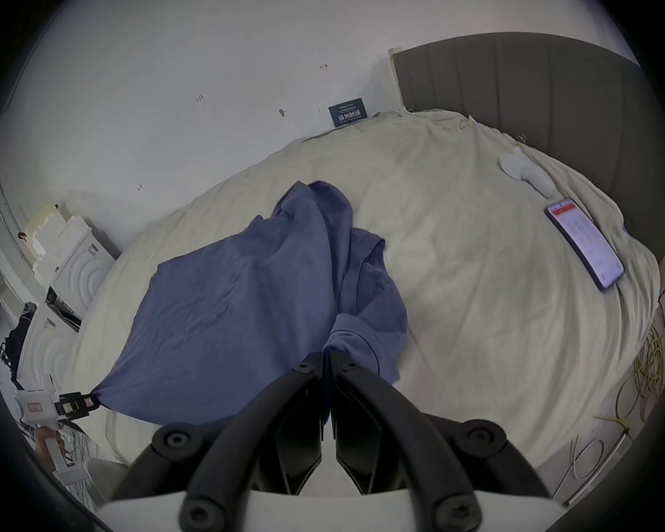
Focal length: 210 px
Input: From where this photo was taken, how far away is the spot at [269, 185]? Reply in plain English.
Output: The spot at [269, 185] has a depth from the camera of 22.0 inches.
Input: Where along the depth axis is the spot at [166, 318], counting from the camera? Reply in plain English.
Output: Along the camera's viewing axis, the spot at [166, 318] is 12.5 inches out.
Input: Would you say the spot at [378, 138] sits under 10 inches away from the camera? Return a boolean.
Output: False
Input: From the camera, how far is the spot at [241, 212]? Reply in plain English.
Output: Measured from the camera, the spot at [241, 212] is 19.8 inches away.
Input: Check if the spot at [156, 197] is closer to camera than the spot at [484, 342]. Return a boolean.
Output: False
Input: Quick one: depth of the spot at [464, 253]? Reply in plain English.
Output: The camera is separated from the spot at [464, 253] by 9.0 inches.
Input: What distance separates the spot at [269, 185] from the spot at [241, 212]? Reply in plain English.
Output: Between the spot at [269, 185] and the spot at [241, 212], the distance is 4.9 inches.
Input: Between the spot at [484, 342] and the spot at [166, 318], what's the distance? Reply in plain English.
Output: The distance of the spot at [484, 342] from the spot at [166, 318] is about 19.5 inches.
